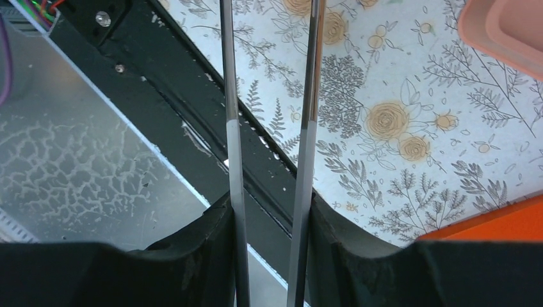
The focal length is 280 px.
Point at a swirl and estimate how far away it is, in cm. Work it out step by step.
Position in the image: (387, 119)
Opposite edges: (374, 106), (398, 135)
Span in pixels = sqrt((398 - 374)^2 + (135 - 106)^2) = 38 px
Physical span: about 4.0 cm
Depth = focal length * physical span / span in pixels = 280 * 4.0 / 38 = 29.5 cm
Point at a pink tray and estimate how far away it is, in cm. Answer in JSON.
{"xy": [500, 23], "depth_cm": 21.2}
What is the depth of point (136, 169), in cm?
36.9
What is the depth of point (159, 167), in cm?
36.0
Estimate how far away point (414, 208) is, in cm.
31.2
